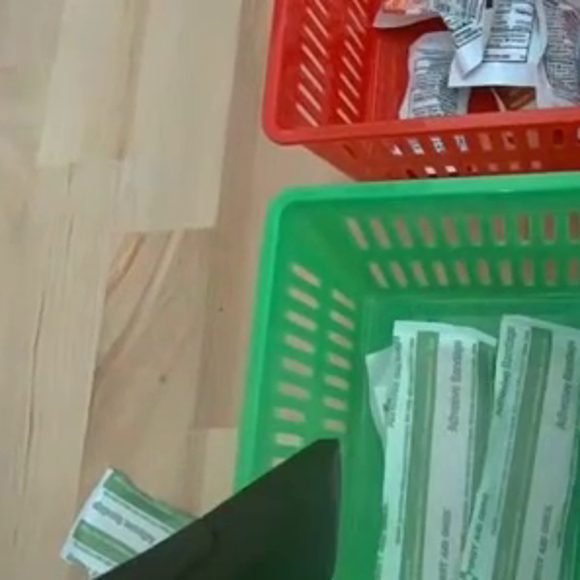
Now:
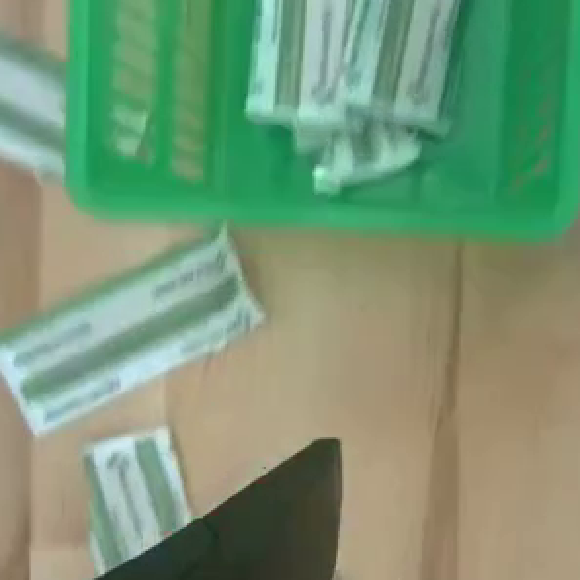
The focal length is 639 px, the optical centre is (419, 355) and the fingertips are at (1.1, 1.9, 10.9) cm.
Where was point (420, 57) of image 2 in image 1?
[535, 556]
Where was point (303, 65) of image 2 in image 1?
[424, 570]
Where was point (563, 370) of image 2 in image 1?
out of view
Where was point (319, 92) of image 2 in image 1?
out of view
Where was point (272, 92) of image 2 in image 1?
out of view
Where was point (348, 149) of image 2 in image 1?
out of view
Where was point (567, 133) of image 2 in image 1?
out of view
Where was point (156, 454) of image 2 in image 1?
out of view
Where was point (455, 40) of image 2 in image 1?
[567, 535]
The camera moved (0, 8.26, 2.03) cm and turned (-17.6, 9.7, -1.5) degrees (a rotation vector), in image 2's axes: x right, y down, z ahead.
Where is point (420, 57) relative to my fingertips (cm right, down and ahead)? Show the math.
In image 1: (535, 556)
Lens distortion: small
With the camera's turn undone = (535, 556) rotated by (17.6, -9.7, 1.5) degrees = (420, 353)
Disparity in y = 353 - 57 = 296 px
Pixels from centre = 353 - 355 = -2 px
Depth = (focal length * move down - pixels from centre * move ahead) / disparity = (639 * 8.26 - (-2) * 2.03) / 296 = (5278.14 - (-4.06)) / 296 = 5282.2 / 296 = 17.8 cm
Right of the camera = (x - centre x) * depth / focal length = (420 - 419) * 17.8 / 639 = 0.0 cm
Down from the camera = (y - centre y) * depth / focal length = (57 - 355) * 17.8 / 639 = -8.3 cm
Offset = (right, down, depth) - fingertips = (0.0, -8.3, 17.8) - (1.1, 1.9, 10.9) = (-1.1, -10.2, 6.9) cm
Would the fingertips close on that exact spot? no
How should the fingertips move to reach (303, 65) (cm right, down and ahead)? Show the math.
In image 1: (424, 570)
Lens distortion: small
With the camera's turn undone = (424, 570) rotated by (17.6, -9.7, 1.5) degrees = (314, 366)
Disparity in y = 366 - 65 = 301 px
Pixels from centre = 366 - 355 = 11 px
Depth = (focal length * move down - pixels from centre * move ahead) / disparity = (639 * 8.26 - 11 * 2.03) / 301 = (5278.14 - 22.33) / 301 = 5255.81 / 301 = 17.5 cm
Right of the camera = (x - centre x) * depth / focal length = (303 - 419) * 17.5 / 639 = -3.2 cm
Down from the camera = (y - centre y) * depth / focal length = (65 - 355) * 17.5 / 639 = -7.9 cm
Offset = (right, down, depth) - fingertips = (-3.2, -7.9, 17.5) - (1.1, 1.9, 10.9) = (-4.3, -9.8, 6.6) cm
Would the fingertips close on that exact spot? no
